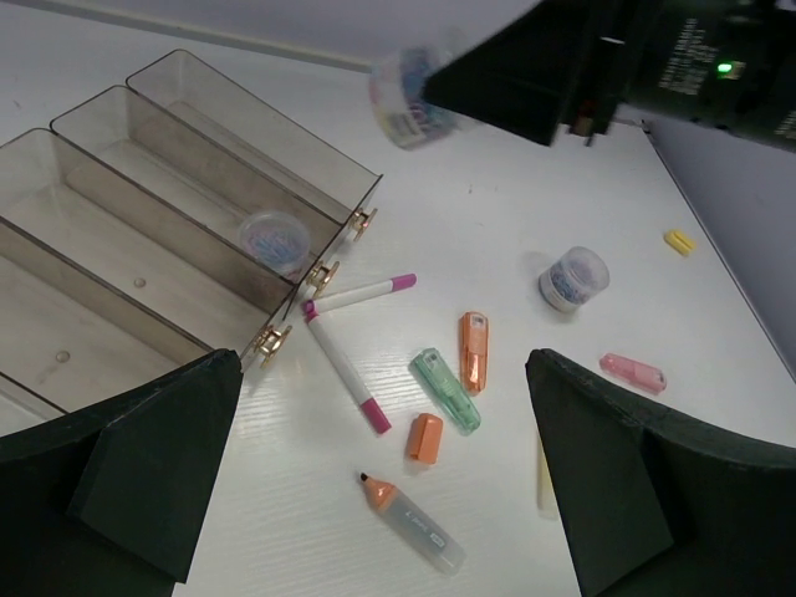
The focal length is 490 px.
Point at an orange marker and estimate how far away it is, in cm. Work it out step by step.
Pixel: (474, 322)
Edges: (474, 312), (474, 393)
Span in the image = 393 - 312 = 81 px
Real span: about 8.3 cm
Depth = focal length * real span / span in the image = 490 * 8.3 / 81 = 50.2 cm
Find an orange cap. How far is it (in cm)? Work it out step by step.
Pixel: (427, 428)
Edges: (420, 461), (430, 414)
Span in the image = sqrt((430 - 420)^2 + (461 - 414)^2) = 48 px
Real span: about 4.0 cm
Depth = focal length * real span / span in the image = 490 * 4.0 / 48 = 40.8 cm
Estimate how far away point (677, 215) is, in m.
0.785
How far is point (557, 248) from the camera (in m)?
0.622
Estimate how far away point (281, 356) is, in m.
0.408
